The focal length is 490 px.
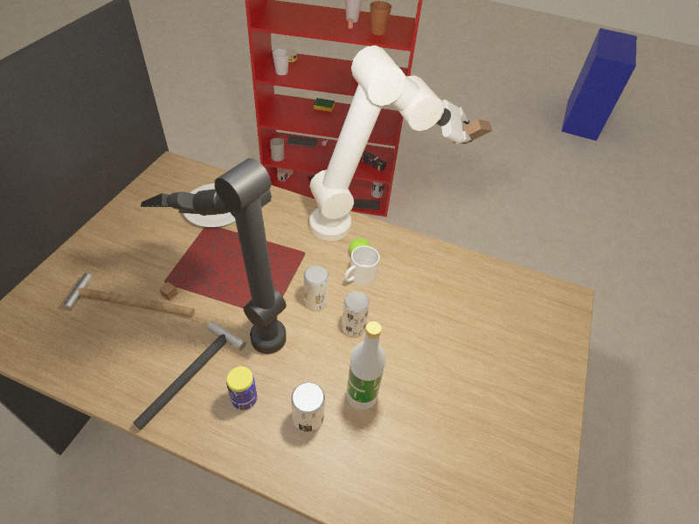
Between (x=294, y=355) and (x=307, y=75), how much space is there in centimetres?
146.2

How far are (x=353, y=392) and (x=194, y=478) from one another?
96.3 centimetres

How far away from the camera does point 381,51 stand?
1202 millimetres

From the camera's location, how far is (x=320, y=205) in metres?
1.427

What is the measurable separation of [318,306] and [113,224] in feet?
2.346

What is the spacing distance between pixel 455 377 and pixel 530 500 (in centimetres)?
31.5

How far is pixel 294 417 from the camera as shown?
1.105 meters

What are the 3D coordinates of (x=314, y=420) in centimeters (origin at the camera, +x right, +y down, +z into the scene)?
(-7.8, 35.1, 108.7)

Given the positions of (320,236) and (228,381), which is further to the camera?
(320,236)

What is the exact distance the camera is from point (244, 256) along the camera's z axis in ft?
3.348

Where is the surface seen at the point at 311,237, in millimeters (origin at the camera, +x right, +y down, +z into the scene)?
(-119, -78, 1537)

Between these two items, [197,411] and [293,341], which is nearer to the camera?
[197,411]

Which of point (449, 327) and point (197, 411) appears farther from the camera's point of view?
point (449, 327)

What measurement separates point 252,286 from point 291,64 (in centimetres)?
155.7

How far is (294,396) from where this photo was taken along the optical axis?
1.072m

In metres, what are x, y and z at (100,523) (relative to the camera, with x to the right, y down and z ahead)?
(-0.834, 0.875, 1.640)

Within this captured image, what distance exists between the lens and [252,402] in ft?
3.768

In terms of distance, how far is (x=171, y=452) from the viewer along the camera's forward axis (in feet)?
3.587

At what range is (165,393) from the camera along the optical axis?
1.148 metres

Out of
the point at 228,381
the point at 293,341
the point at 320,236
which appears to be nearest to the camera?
the point at 228,381

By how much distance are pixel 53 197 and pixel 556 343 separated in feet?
4.742

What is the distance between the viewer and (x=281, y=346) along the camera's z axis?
126.2 centimetres

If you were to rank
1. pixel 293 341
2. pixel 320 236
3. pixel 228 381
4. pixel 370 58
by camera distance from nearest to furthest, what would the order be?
pixel 228 381
pixel 370 58
pixel 293 341
pixel 320 236
